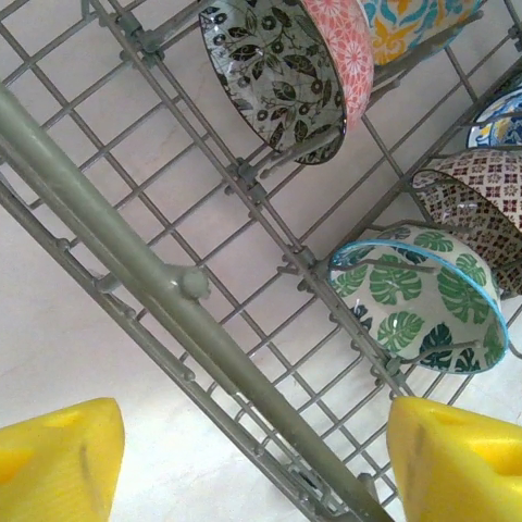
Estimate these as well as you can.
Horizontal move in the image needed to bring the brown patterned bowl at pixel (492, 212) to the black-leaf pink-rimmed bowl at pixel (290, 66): left.
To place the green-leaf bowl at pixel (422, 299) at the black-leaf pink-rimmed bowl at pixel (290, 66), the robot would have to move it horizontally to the left in the image.
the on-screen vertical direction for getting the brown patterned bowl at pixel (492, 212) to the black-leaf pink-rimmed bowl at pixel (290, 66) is up
